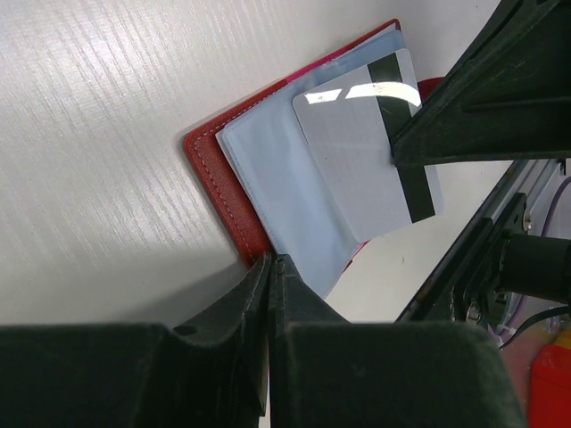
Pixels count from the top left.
In this picture, how far from the camera is the spot at pixel [72, 214]?
=> 10.2 centimetres.
Distance of the spot at pixel [93, 185] from the lens?
=> 10.6 centimetres.
What's the depth to the spot at pixel [500, 16]?
=> 14.5 centimetres.
Depth estimate for the spot at pixel [247, 164], please.
=> 13.8 centimetres.
What is the distance between the camera and the spot at pixel [295, 64]?
=> 15.7 centimetres.
Depth of the spot at pixel [434, 285] from the viewer?
=> 29.5 centimetres.
